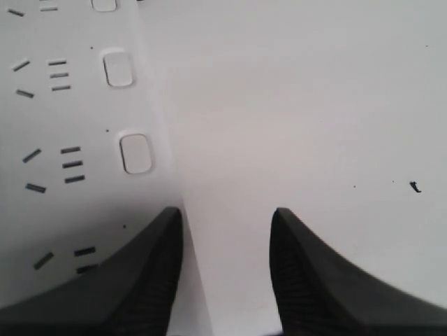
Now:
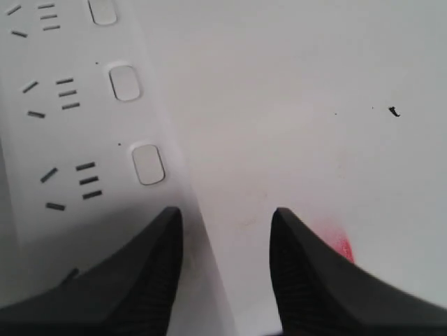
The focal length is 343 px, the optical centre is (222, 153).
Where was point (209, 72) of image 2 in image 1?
[224, 133]
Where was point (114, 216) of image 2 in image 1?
hidden
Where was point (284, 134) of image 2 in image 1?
[300, 206]
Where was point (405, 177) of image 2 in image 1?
[424, 260]
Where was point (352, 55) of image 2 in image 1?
[374, 122]
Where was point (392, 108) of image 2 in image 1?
[413, 183]
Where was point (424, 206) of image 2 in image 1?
[442, 294]
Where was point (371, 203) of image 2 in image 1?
hidden
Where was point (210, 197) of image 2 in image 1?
[217, 275]
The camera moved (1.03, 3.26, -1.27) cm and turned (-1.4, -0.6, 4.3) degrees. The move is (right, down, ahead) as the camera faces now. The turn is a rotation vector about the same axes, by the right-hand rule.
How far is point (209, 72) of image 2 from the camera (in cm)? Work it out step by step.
In image 1: (224, 133)
Lens distortion: small
Corrected for the turn = (224, 133) rotated by (1.4, 0.6, -4.3) degrees = (226, 124)
Disparity in y = 124 − 72 = 52 px
Pixels from centre = 124 − 153 = -29 px
Depth = (focal length × move down − pixels from centre × move ahead) / disparity = (343 × 3.26 − (-29) × (-1.27)) / 52 = (1118.18 − 36.83) / 52 = 1081.35 / 52 = 20.8 cm
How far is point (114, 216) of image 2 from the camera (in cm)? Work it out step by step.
In image 1: hidden, so can't triangulate
Estimated depth ≈ 14.5 cm
